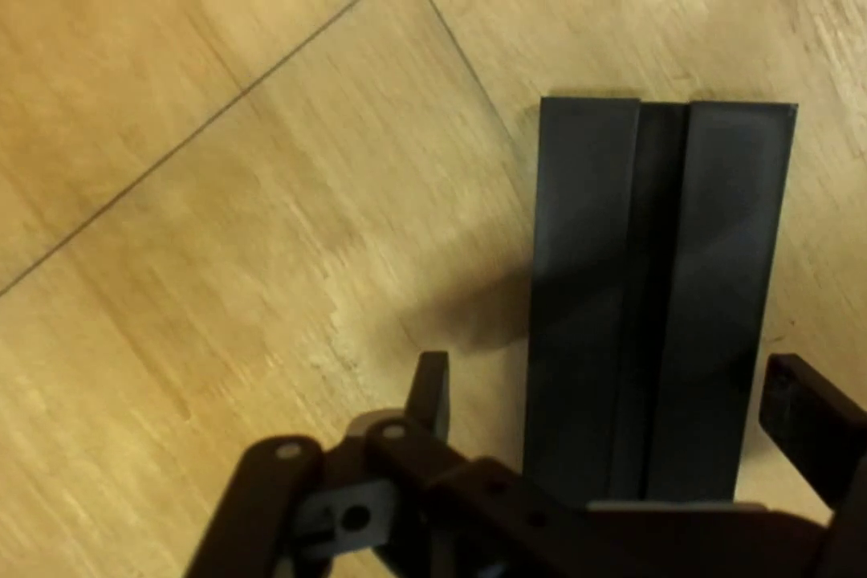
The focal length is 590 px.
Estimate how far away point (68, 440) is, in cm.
22.2
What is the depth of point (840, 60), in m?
0.150
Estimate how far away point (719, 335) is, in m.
0.156
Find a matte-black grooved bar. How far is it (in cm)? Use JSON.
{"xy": [583, 241], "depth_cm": 15.0}
